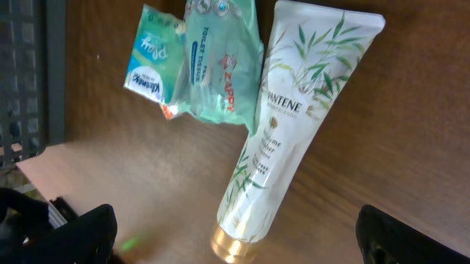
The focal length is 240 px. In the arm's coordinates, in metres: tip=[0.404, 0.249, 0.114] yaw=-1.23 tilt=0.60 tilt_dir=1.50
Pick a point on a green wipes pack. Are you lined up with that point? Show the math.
Green wipes pack: at (219, 66)
Going straight down, the gripper lands at: (304, 156)
Gap right in the picture ≈ -0.062 m
Gap up in the picture ≈ 0.065 m
Picture right, in the arm's axes = (cos(yaw), sin(yaw)) = (cos(-1.23), sin(-1.23)) = (0.334, -0.942)
Picture up, in the arm's axes = (-sin(yaw), cos(yaw)) = (0.942, 0.334)
Move = gap right · picture right + gap up · picture up = -0.062 · (0.334, -0.942) + 0.065 · (0.942, 0.334) = (0.041, 0.080) m
Target = tip + move = (0.404, 0.249) + (0.041, 0.080) = (0.445, 0.329) m
Length of the move = √(0.041² + 0.080²) = 0.090 m
Lined up (within 0.02 m)? 0.090 ≥ 0.02, so no
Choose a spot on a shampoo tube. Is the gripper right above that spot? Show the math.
Shampoo tube: at (294, 139)
Going straight down, the gripper lands at: (304, 156)
Gap right in the picture ≈ -0.005 m
Gap up in the picture ≈ 0.013 m
Picture right, in the arm's axes = (cos(yaw), sin(yaw)) = (cos(-1.23), sin(-1.23)) = (0.334, -0.942)
Picture up, in the arm's axes = (-sin(yaw), cos(yaw)) = (0.942, 0.334)
Move = gap right · picture right + gap up · picture up = -0.005 · (0.334, -0.942) + 0.013 · (0.942, 0.334) = (0.011, 0.009) m
Target = tip + move = (0.404, 0.249) + (0.011, 0.009) = (0.415, 0.258) m
Length of the move = √(0.011² + 0.009²) = 0.014 m
Lined up (within 0.02 m)? 0.014 < 0.02, so yes
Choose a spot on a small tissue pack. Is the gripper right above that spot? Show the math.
Small tissue pack: at (150, 62)
Going straight down, the gripper lands at: (304, 156)
Gap right in the picture ≈ -0.131 m
Gap up in the picture ≈ 0.070 m
Picture right, in the arm's axes = (cos(yaw), sin(yaw)) = (cos(-1.23), sin(-1.23)) = (0.334, -0.942)
Picture up, in the arm's axes = (-sin(yaw), cos(yaw)) = (0.942, 0.334)
Move = gap right · picture right + gap up · picture up = -0.131 · (0.334, -0.942) + 0.070 · (0.942, 0.334) = (0.022, 0.147) m
Target = tip + move = (0.404, 0.249) + (0.022, 0.147) = (0.426, 0.396) m
Length of the move = √(0.022² + 0.147²) = 0.149 m
Lined up (within 0.02 m)? 0.149 ≥ 0.02, so no
